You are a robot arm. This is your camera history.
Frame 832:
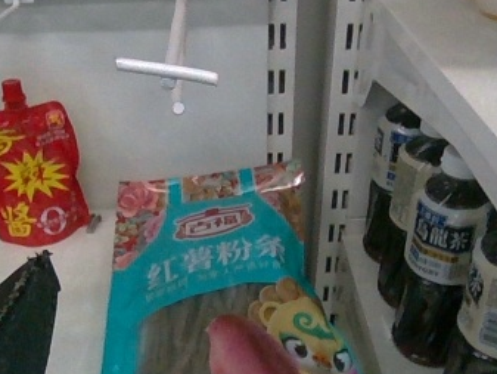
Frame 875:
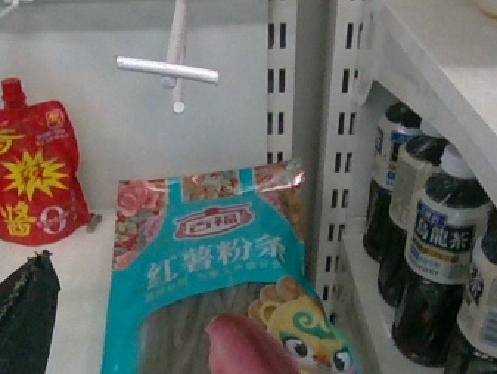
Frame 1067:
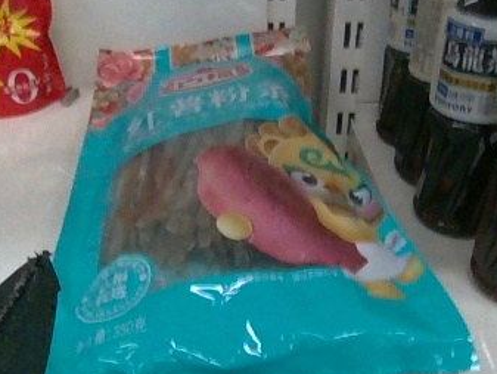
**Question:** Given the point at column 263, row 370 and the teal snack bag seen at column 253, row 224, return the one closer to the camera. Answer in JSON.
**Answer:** {"result": "point at column 263, row 370"}

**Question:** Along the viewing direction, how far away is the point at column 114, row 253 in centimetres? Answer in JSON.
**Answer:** {"result_cm": 32.8}

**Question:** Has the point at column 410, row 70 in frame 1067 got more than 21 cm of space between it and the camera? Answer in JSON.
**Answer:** {"result": true}

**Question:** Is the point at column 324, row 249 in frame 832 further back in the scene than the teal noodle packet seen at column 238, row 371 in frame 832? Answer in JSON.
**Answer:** {"result": true}

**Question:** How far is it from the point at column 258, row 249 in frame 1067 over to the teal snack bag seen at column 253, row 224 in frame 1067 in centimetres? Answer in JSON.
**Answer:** {"result_cm": 1.8}

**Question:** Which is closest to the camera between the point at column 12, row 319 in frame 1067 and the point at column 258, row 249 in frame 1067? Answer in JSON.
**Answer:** {"result": "point at column 12, row 319 in frame 1067"}

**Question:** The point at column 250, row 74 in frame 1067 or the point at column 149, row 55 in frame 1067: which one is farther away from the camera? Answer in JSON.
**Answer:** {"result": "point at column 149, row 55 in frame 1067"}

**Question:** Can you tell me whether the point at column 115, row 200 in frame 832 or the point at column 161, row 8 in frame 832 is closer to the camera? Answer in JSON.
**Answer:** {"result": "point at column 161, row 8 in frame 832"}

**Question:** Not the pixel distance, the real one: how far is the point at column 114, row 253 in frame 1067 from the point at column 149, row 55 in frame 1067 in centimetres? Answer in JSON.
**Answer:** {"result_cm": 27.8}

